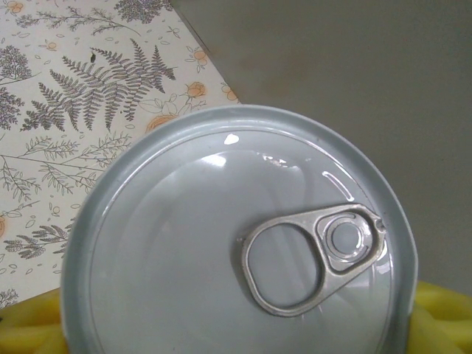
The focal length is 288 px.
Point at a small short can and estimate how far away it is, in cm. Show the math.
Location: (221, 250)
Endpoints: (73, 229), (410, 229)
Size in the image = 410 - 73 = 337 px
True size: about 8.3 cm
Depth = focal length * true size / size in the image = 288 * 8.3 / 337 = 7.1 cm
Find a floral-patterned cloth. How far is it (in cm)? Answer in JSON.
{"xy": [74, 111], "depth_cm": 28.4}
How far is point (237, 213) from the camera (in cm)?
7.4
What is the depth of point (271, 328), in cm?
6.9
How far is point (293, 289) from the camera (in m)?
0.070
